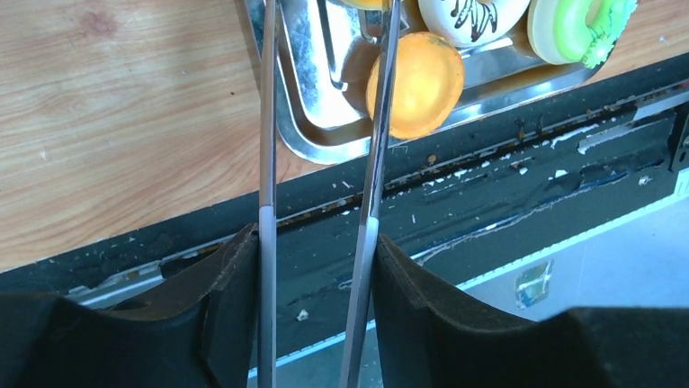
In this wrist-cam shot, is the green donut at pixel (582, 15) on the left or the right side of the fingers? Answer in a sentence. With respect to the fingers, the green donut at pixel (582, 15) is located on the right.
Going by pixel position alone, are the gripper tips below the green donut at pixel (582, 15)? Yes.
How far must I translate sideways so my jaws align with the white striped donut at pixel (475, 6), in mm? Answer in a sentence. To line the gripper up with the white striped donut at pixel (475, 6), it needs to move 84 millimeters right.
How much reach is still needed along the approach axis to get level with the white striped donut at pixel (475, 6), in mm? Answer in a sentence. The forward distance from the fingertips along the tool axis to the white striped donut at pixel (475, 6) is 132 millimeters.
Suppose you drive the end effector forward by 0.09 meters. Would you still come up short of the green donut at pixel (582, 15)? yes
